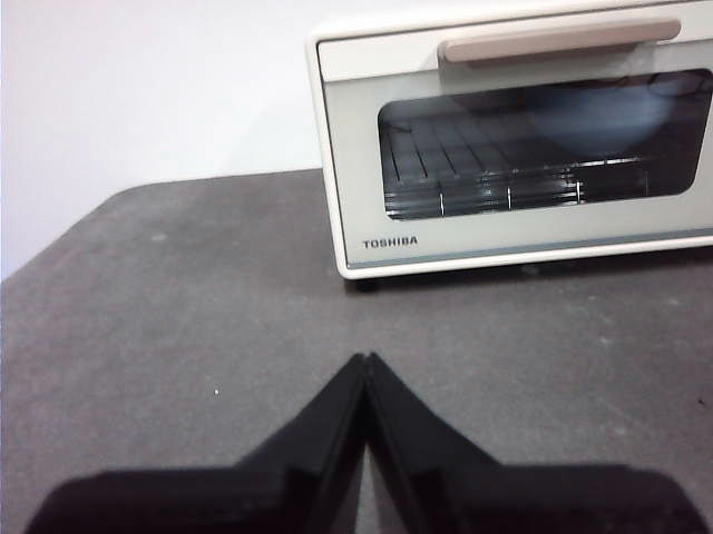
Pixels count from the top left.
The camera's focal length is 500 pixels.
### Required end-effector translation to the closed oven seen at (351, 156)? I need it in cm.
Left by 1.0 centimetres / up by 2.1 centimetres / forward by 25.0 centimetres.

